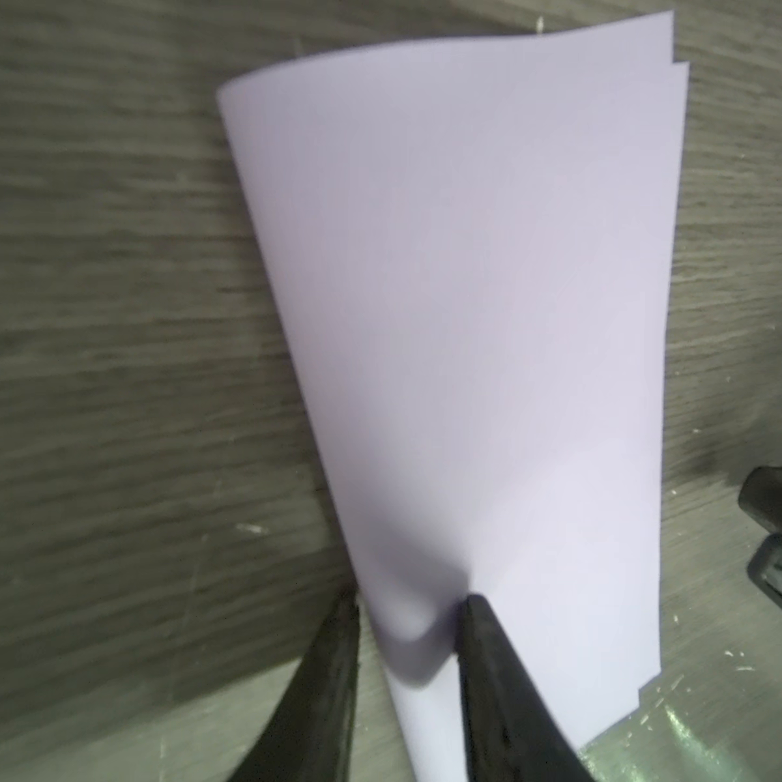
Determine the axial distance between the fingertips and the paper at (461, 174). In centimetres, please. Digits only.
=> 2.0
Please say if the paper is on the left or right of the tool.
=> right
how far is the paper off the gripper line vertically in the hand cam
In centimetres, please. Digits only. Count down as positive.
=> -8.3
